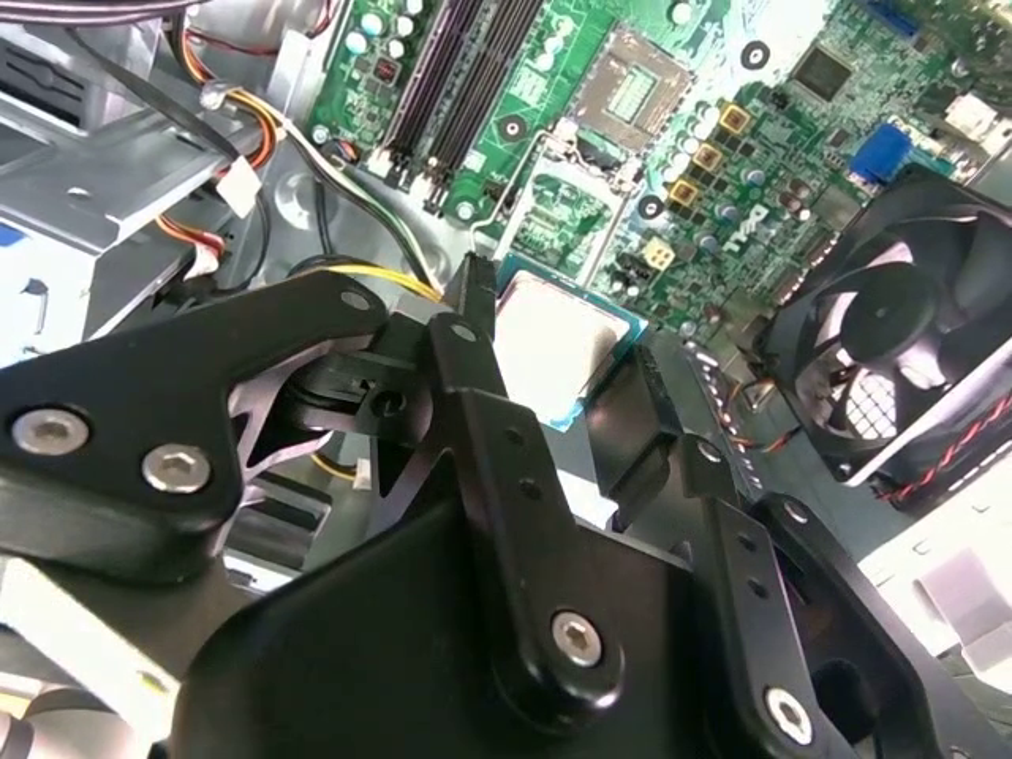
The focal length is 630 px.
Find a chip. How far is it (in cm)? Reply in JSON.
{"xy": [819, 71], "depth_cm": 26.1}
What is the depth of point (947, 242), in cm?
21.5
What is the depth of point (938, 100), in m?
0.261
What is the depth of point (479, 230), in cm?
30.3
